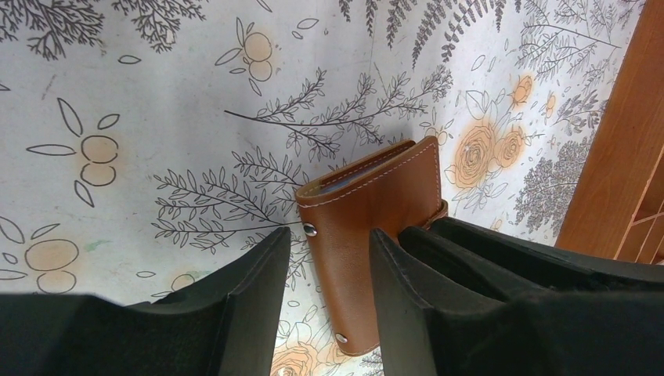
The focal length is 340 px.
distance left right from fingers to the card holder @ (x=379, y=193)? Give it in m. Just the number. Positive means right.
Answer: +0.022
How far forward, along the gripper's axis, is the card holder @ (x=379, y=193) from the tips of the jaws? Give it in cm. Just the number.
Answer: 1.4
